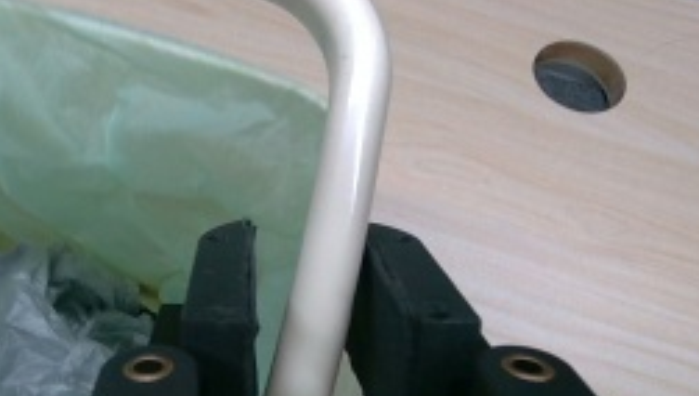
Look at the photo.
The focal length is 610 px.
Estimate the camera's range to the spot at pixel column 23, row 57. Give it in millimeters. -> Around 145 millimeters
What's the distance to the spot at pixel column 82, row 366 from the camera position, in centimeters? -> Around 13.5 centimeters
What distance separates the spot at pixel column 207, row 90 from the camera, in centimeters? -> Around 14.5 centimeters
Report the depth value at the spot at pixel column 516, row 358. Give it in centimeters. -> Around 7.1 centimeters
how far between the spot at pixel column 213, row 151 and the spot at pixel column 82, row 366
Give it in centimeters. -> Around 6.1 centimeters
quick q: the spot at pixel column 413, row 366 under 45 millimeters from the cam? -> No
